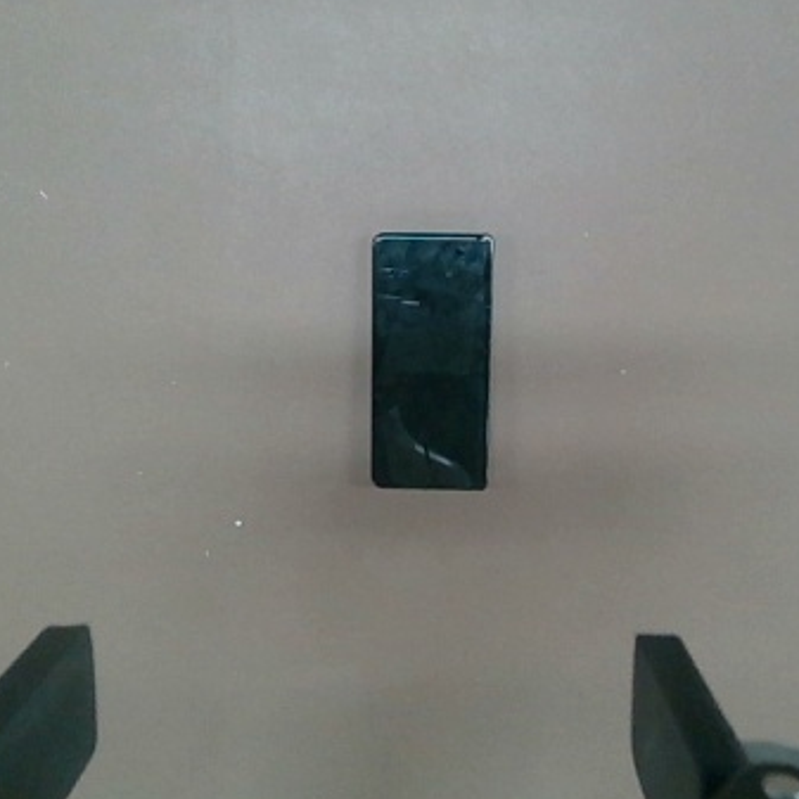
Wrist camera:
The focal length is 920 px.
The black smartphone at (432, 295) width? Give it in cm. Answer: roughly 7.0cm
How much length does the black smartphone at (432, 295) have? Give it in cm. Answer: About 15.4cm.
